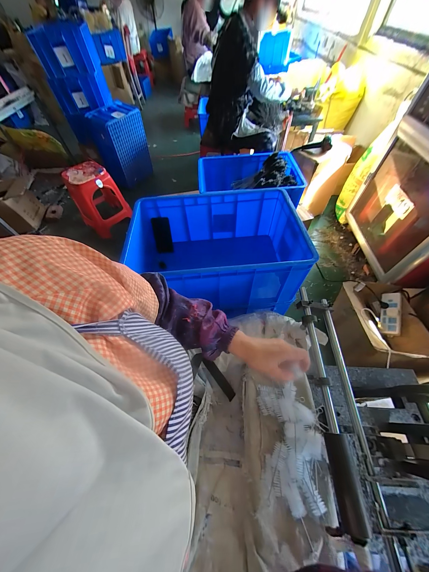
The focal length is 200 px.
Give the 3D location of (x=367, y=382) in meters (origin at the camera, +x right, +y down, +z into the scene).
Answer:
(0.385, 0.242, 0.496)

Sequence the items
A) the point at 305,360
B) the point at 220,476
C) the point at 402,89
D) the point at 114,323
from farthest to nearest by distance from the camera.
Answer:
the point at 402,89 > the point at 220,476 > the point at 305,360 > the point at 114,323

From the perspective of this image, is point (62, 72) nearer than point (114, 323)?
No

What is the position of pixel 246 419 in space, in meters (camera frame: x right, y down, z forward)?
(0.075, 0.318, 0.471)

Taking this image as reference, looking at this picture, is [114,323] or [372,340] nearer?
[114,323]

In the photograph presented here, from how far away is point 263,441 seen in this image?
0.426 m

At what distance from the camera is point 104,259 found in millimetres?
263

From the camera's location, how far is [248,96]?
1450 millimetres

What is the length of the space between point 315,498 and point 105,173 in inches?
82.78

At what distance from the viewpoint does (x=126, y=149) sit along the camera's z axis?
205.0 centimetres

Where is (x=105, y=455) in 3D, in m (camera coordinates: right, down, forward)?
(-0.075, 0.117, 0.136)

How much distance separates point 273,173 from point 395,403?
116.4 centimetres

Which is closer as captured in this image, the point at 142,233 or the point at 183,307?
the point at 183,307

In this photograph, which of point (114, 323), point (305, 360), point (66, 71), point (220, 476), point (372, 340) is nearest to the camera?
point (114, 323)

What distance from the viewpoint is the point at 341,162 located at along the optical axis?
142.5 centimetres

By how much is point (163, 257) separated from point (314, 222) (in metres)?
1.530

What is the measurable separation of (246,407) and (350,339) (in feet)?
2.612

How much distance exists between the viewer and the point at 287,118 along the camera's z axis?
4.728 feet

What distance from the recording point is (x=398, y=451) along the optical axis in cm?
36.4

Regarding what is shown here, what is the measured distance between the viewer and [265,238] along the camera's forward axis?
1013 mm

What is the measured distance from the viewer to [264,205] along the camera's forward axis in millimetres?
876

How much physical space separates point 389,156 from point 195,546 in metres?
1.916

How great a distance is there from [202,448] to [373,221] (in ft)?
6.843
